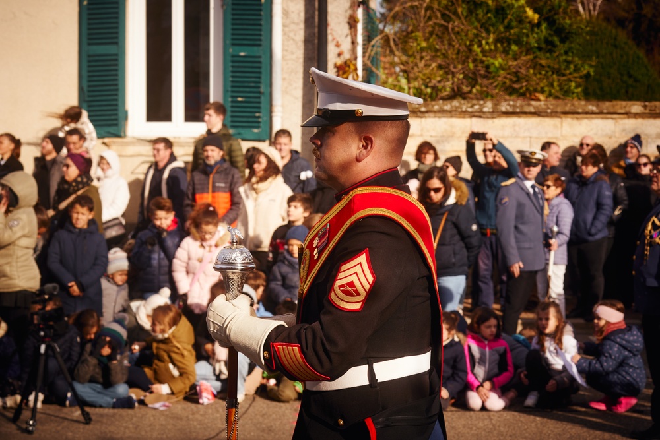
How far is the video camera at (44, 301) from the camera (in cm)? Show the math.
Endpoints: (47, 283), (47, 325)
True size ≈ 30.4 cm
Size in pixels = 325 - 283 = 42 px
Focal length ≈ 1820 px
Depth = focal length · true size / size in pixels = 1820 · 30.4 / 42 = 1317.3 cm
